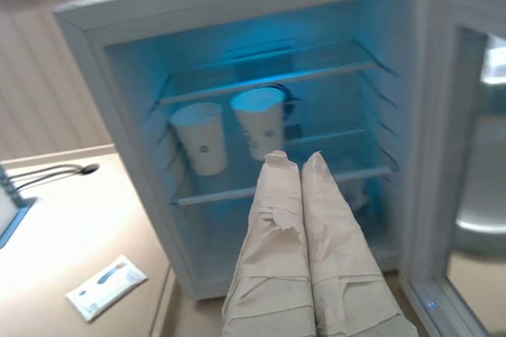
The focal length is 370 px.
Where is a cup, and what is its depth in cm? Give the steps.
Pixel: (197, 119)
Edges: (180, 141), (223, 137)
Apparent span = sqrt((223 - 180)^2 + (141 - 137)^2) = 43 px
Physical span ≈ 6.1 cm
Depth = focal length * physical span / apparent span = 370 * 6.1 / 43 = 52.5 cm
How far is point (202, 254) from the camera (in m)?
0.624
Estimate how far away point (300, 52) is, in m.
0.596
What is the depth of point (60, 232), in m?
0.869
